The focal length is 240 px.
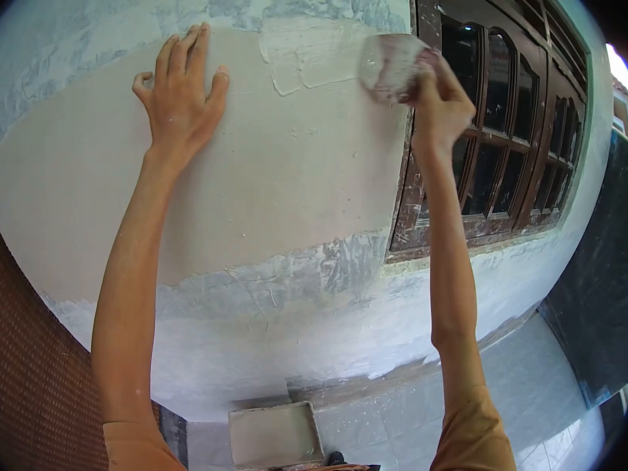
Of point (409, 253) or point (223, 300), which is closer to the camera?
point (223, 300)

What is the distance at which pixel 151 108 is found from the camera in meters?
0.192

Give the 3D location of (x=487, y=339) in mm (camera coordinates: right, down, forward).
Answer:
(1184, 679, 1191)

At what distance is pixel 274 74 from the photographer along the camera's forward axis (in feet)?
0.790

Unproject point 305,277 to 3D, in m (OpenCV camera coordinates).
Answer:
(-0.015, 0.078, 0.445)

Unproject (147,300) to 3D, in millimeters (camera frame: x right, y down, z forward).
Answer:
(-152, 60, 177)

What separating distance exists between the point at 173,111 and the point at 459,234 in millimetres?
343

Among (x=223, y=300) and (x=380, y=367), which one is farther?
(x=380, y=367)

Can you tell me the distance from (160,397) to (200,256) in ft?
2.955

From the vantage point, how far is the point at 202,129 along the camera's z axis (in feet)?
0.709

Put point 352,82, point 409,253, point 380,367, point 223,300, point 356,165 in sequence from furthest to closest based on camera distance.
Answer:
1. point 380,367
2. point 409,253
3. point 223,300
4. point 356,165
5. point 352,82

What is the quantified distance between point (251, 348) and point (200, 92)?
0.585m

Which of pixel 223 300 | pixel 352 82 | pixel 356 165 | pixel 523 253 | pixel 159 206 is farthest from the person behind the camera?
pixel 523 253

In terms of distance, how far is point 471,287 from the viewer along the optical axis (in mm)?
250

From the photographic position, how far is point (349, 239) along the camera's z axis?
416mm

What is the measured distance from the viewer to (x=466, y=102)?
202mm

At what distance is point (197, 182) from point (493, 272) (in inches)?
33.55

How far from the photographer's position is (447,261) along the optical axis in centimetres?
25.8

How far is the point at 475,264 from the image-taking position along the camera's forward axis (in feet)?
1.864

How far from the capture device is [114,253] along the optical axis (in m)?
0.160

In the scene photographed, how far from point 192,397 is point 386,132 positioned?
3.730 feet

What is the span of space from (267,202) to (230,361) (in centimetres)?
50.9

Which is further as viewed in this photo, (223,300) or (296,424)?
(296,424)
